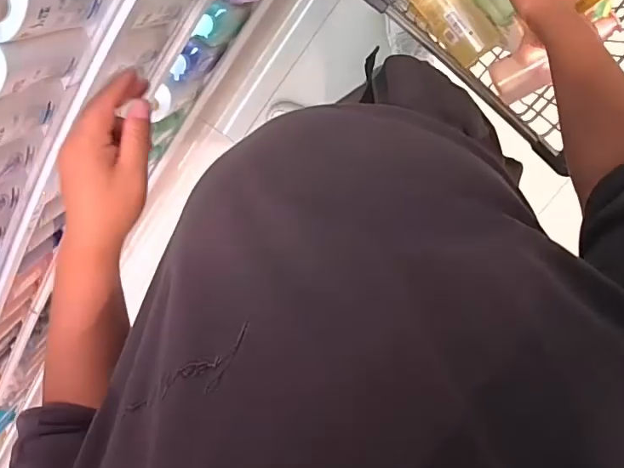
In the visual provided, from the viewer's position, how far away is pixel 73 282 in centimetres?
38.4

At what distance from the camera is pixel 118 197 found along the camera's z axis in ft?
1.21

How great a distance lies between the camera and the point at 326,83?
4.561ft

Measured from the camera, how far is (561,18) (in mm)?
423

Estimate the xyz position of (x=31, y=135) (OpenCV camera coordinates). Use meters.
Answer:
(-0.381, -0.120, 0.629)

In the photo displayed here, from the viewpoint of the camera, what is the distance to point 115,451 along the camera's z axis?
0.26m

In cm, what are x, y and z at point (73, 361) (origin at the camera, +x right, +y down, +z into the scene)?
(-18.5, 10.8, 37.6)

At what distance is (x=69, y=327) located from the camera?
0.38m

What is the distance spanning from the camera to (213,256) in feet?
1.04

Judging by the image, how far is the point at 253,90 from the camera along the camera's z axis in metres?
1.32

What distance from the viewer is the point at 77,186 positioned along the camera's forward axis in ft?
1.21

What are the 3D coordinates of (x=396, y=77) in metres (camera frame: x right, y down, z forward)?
(0.097, -0.176, 0.572)
